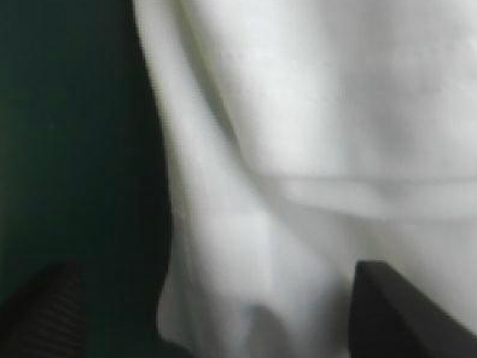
1. Give the horizontal offset in the image from the fingertips to the T-shirt at pixel 378,58.
A. right 2.7 cm
B. left 2.7 cm
A.
2. The T-shirt at pixel 378,58: how far above or below the gripper axis, as the wrist camera sees it?
A. up 4.9 cm
B. down 4.9 cm
A.
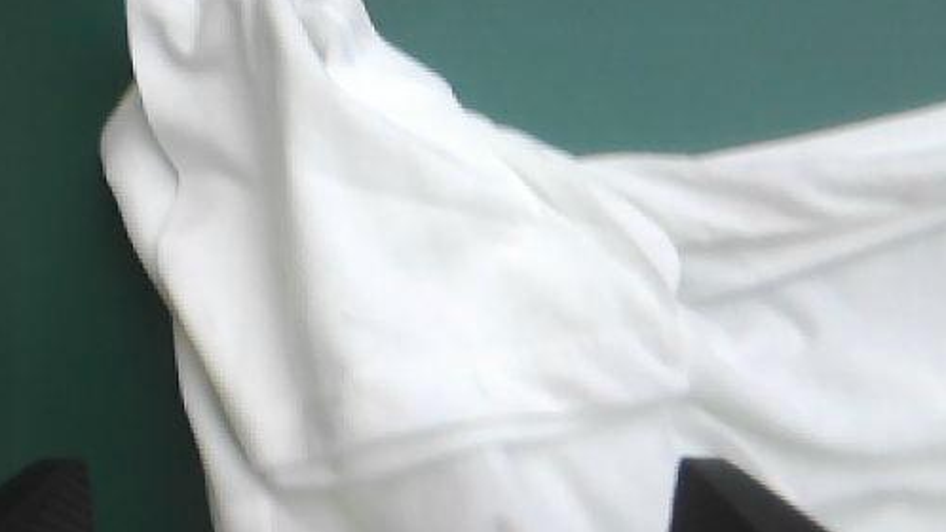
3. Give the horizontal offset in the image from the fingertips to the cloth at pixel 458,333.
A. right 2.6 cm
B. left 2.6 cm
A.
